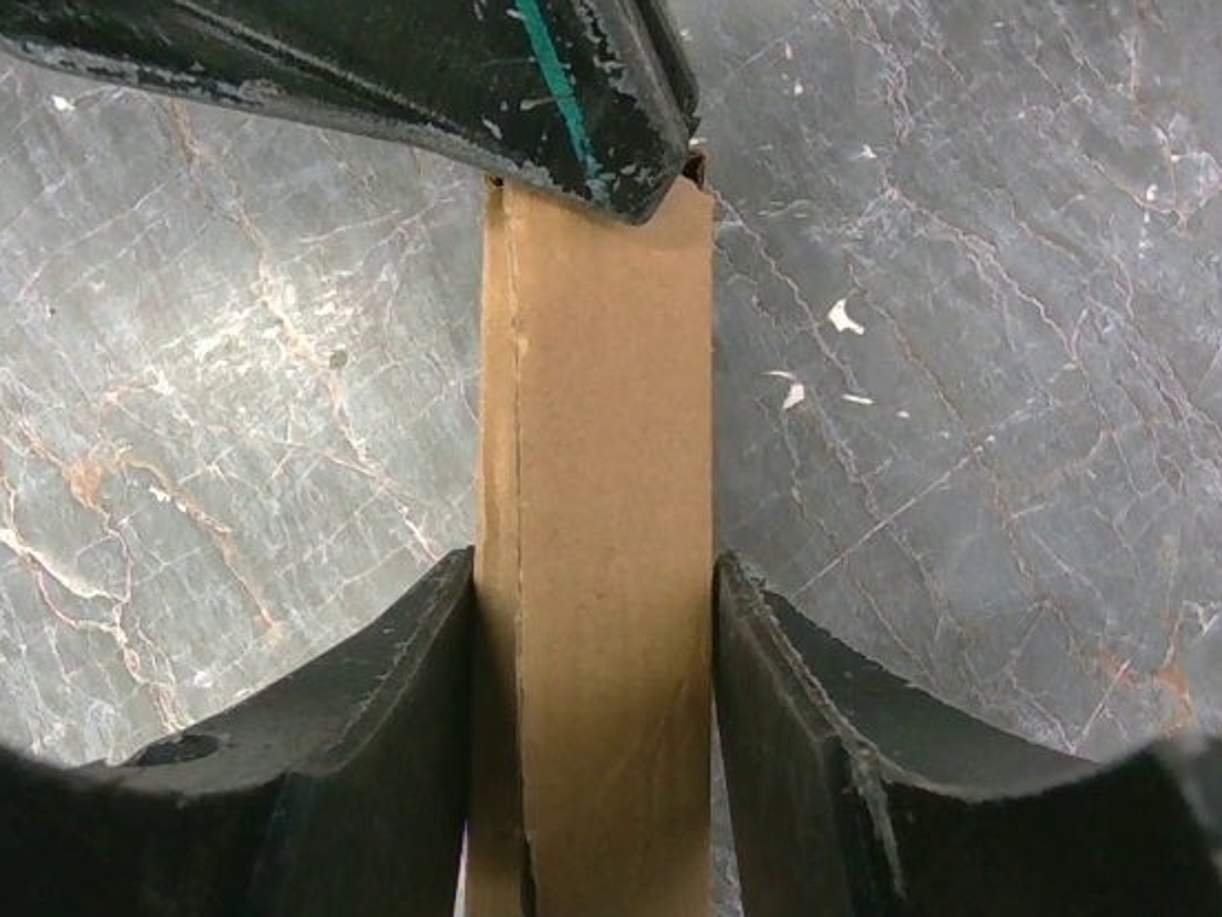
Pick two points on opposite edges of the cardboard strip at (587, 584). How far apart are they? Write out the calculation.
True size ≈ 3.1 cm
Opposite edges: (477, 584), (711, 585)
Size in pixels = √((711 − 477)² + (585 − 584)²) = 234 px
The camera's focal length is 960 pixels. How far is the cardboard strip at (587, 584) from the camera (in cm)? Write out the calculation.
Distance = focal length × true size ÷ size in pixels = 960 × 3.1 ÷ 234 = 12.7 cm
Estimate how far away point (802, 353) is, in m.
0.26
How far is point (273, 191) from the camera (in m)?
0.27
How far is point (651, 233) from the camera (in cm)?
12.7
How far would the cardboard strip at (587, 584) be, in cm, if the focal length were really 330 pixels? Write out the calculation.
Distance = focal length × true size ÷ size in pixels = 330 × 3.1 ÷ 234 = 4.4 cm
